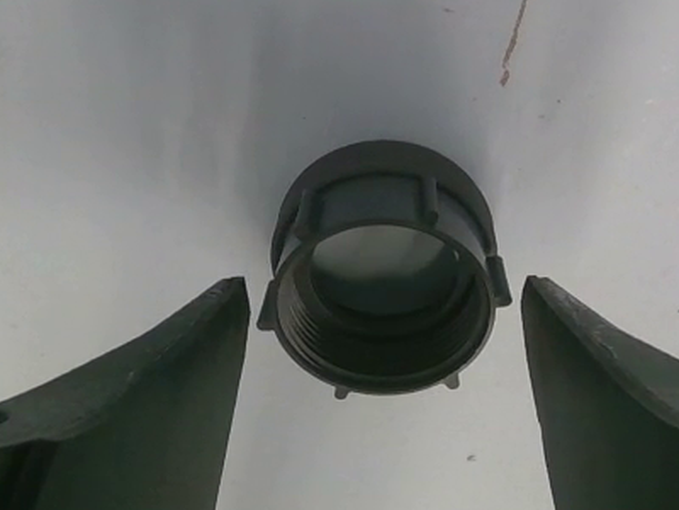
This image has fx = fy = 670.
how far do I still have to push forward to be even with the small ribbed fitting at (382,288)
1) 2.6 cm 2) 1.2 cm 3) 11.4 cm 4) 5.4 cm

2

